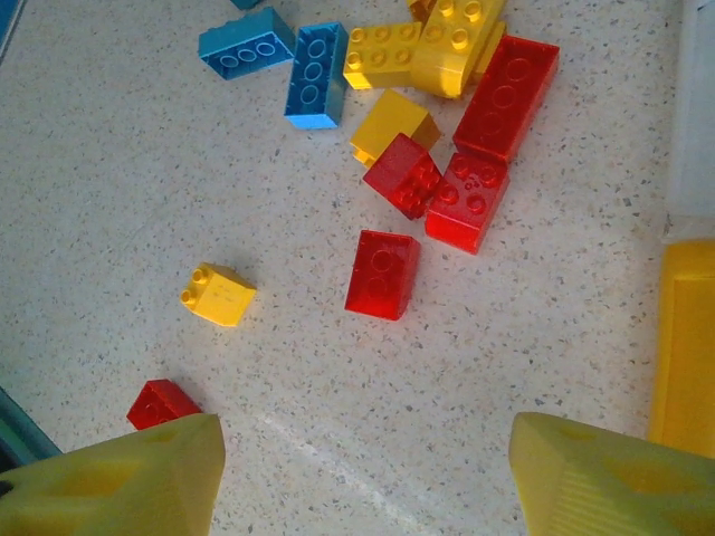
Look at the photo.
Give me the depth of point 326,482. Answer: 26.8cm
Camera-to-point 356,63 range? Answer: 27.1cm
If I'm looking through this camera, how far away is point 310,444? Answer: 27.6cm
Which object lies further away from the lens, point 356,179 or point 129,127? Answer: Point 129,127
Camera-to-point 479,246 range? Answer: 25.0cm
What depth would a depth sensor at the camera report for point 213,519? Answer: 29.6cm
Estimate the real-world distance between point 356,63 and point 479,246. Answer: 13.7cm
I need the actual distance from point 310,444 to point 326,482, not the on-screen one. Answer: 2.5cm
